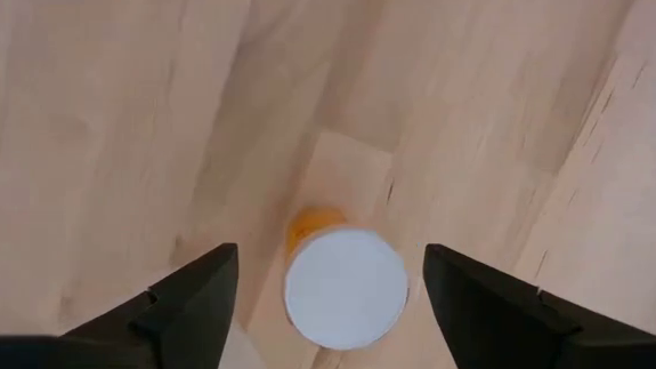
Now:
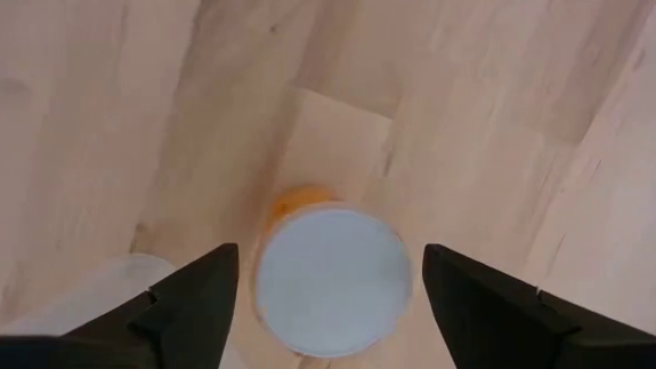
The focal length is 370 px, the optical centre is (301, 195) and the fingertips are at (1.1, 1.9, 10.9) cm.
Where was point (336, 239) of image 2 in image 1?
[348, 254]
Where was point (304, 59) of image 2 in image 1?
[319, 104]
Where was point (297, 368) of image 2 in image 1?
[313, 361]
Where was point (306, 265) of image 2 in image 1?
[325, 274]
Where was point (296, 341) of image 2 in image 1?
[316, 335]
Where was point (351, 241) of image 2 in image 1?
[360, 256]
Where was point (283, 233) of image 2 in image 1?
[302, 247]
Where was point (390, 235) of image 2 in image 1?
[391, 251]
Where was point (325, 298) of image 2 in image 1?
[341, 300]
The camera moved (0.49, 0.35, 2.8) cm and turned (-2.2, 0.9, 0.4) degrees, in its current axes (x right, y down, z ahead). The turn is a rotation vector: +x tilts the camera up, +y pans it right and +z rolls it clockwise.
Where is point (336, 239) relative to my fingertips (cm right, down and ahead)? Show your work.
Match in image 1: (348, 254)
Lens distortion: small
Corrected for the turn = (348, 254) rotated by (2.2, -0.9, -0.4) degrees = (342, 239)
Shift in x = 342 - 336 = 6 px, too small to triangulate
Estimated depth ≈ 10.1 cm
Right of the camera = (x - centre x) · depth / focal length = (336 - 301) · 10.1 / 370 = 1.0 cm
Down from the camera = (y - centre y) · depth / focal length = (239 - 195) · 10.1 / 370 = 1.2 cm
From the fingertips = (right, down, depth) - fingertips = (1.0, 1.2, 10.1) - (1.1, 1.9, 10.9) = (-0.1, -0.7, -0.8) cm
Between the fingers? yes
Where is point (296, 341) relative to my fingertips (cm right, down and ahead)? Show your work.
Match in image 1: (316, 335)
Lens distortion: small
Corrected for the turn = (316, 335) rotated by (2.2, -0.9, -0.4) degrees = (311, 319)
Shift in y = 319 - 341 = -22 px
Pixels from centre = 319 - 195 = 124 px
Depth = (focal length · move down - pixels from centre · move ahead) / shift = (370 · 0.35 - 124 · 2.8) / (-22) = (129.5 - 347.2) / (-22) = -217.7 / (-22) = 9.9 cm
Right of the camera = (x - centre x) · depth / focal length = (296 - 301) · 9.9 / 370 = -0.1 cm
Down from the camera = (y - centre y) · depth / focal length = (341 - 195) · 9.9 / 370 = 3.9 cm
From the fingertips = (right, down, depth) - fingertips = (-0.1, 3.9, 9.9) - (1.1, 1.9, 10.9) = (-1.2, 2.0, -1.0) cm
Between the fingers? maybe
